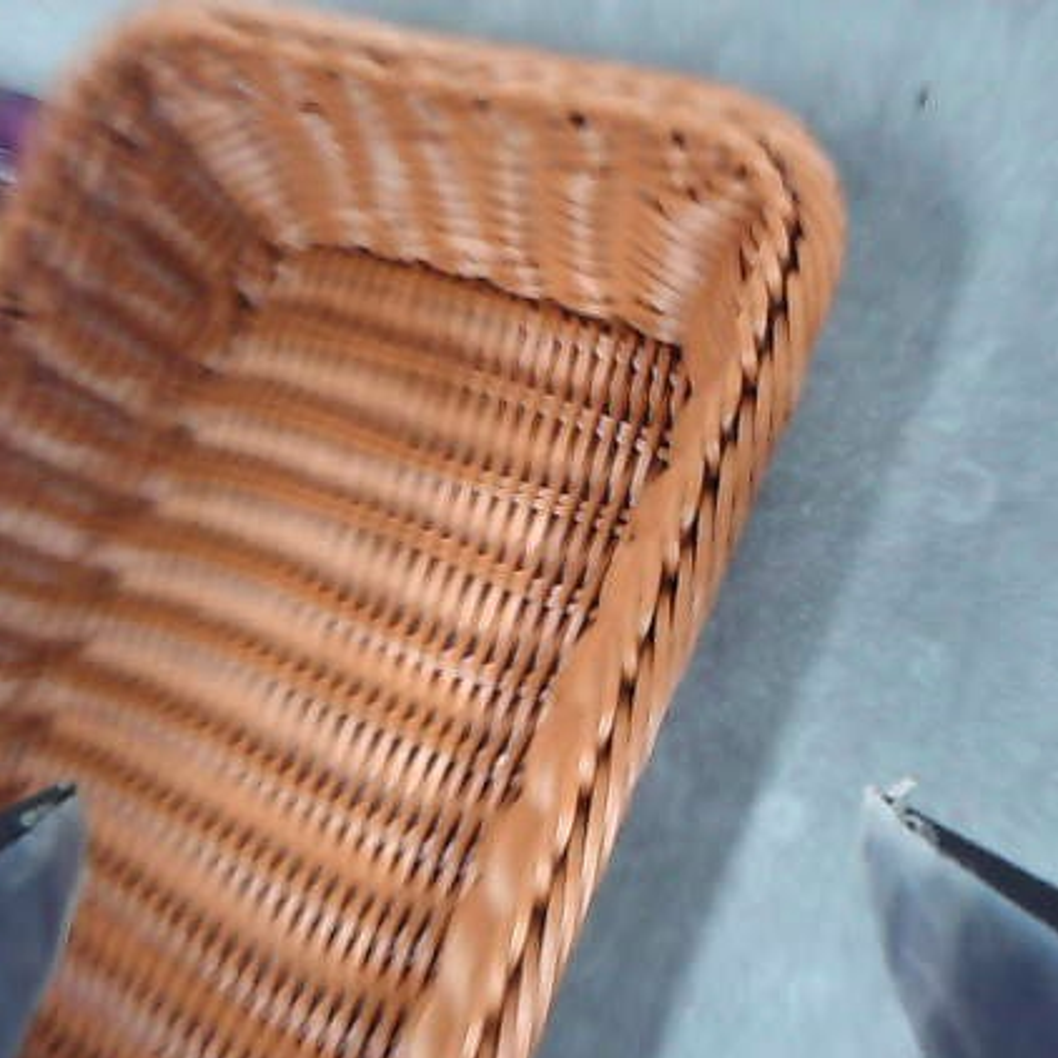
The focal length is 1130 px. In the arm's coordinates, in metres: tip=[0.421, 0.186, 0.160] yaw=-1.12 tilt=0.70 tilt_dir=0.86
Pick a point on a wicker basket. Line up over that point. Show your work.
Wicker basket: at (319, 482)
Spot straight below the gripper: (672, 857)
Error right in the picture ~ -0.086 m
Error up in the picture ~ 0.093 m
Picture right, in the arm's axes = (cos(yaw), sin(yaw)) = (cos(-1.12), sin(-1.12)) = (0.436, -0.900)
Picture up, in the arm's axes = (-sin(yaw), cos(yaw)) = (0.900, 0.436)
Move = error right * picture right + error up * picture up = -0.086 * (0.436, -0.900) + 0.093 * (0.900, 0.436) = (0.046, 0.118) m
Goal = tip + move = (0.421, 0.186) + (0.046, 0.118) = (0.467, 0.304) m
Distance to move = sqrt(0.046**2 + 0.118**2) = 0.127 m
Already lined up (within 0.02 m)? 0.127 >= 0.02, so no
